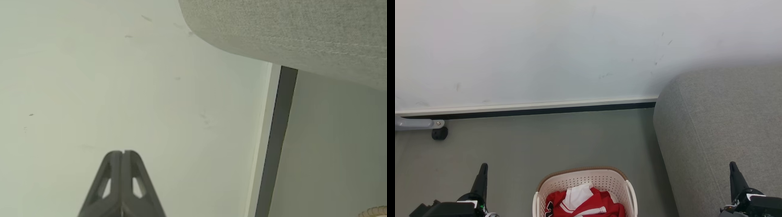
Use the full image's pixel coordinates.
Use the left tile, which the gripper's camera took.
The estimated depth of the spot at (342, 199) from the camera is 62 centimetres.
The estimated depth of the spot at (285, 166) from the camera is 79 centimetres.
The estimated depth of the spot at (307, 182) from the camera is 72 centimetres.
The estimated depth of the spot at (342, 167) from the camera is 63 centimetres.
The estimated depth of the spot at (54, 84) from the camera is 57 centimetres.
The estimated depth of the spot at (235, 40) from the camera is 34 centimetres.
